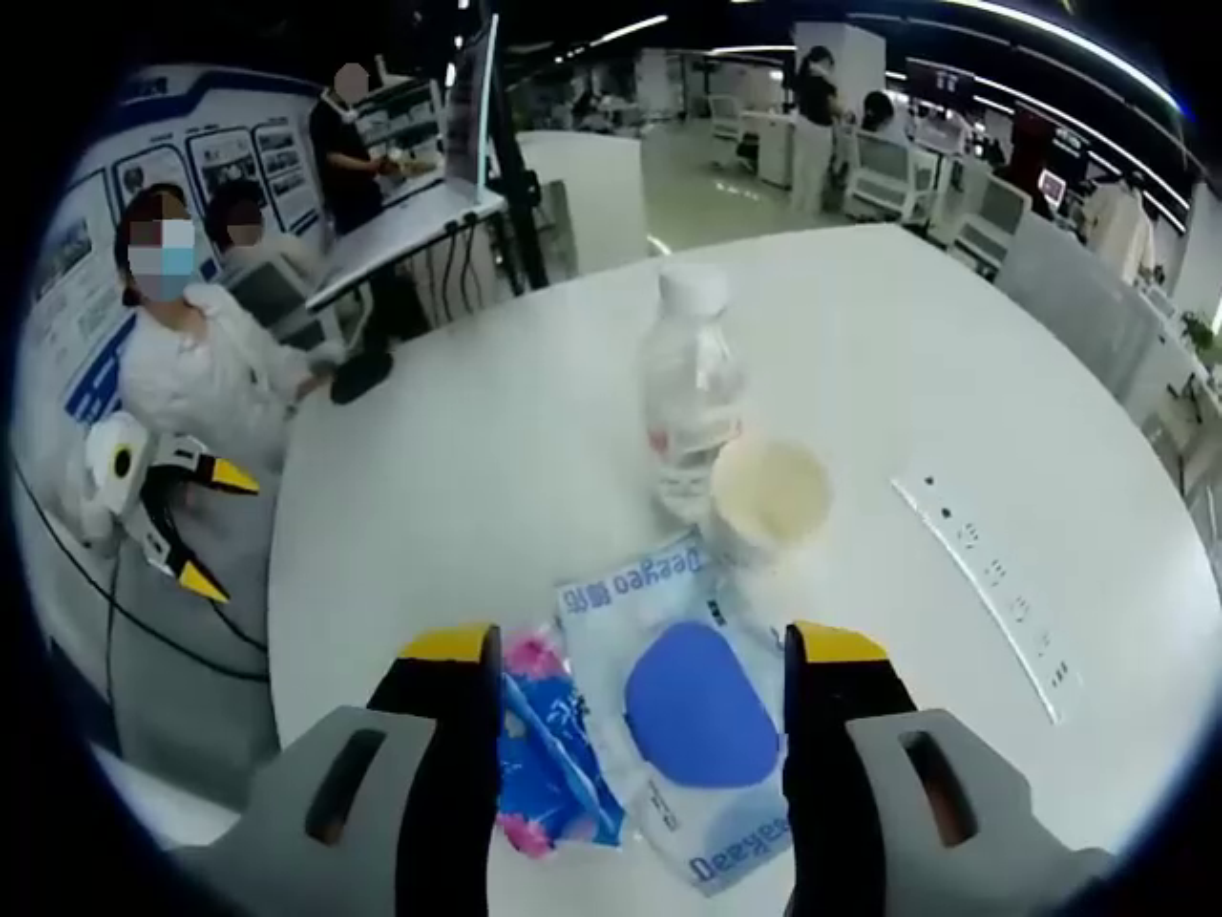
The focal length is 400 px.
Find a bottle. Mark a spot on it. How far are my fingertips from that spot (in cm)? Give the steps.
Where the fingertips would meet: at (667, 611), depth ≈ 12.8 cm
Bottle: at (690, 367), depth ≈ 19.2 cm
Forward = object depth - fingertip depth = 19.2 - 12.8 = 6.4 cm
Right of the fingertips ≈ 1.6 cm
Down from the fingertips ≈ -9.4 cm
Straight-line distance = √(forward² + right² + down²) = √(6.4² + 1.6² + (-9.4)²) = 11.5 cm
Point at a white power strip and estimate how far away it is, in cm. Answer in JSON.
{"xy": [944, 511], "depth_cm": 26.2}
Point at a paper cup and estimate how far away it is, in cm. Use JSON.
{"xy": [770, 486], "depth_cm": 21.0}
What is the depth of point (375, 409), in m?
0.406
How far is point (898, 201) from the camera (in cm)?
178.7
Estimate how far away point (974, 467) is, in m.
0.282
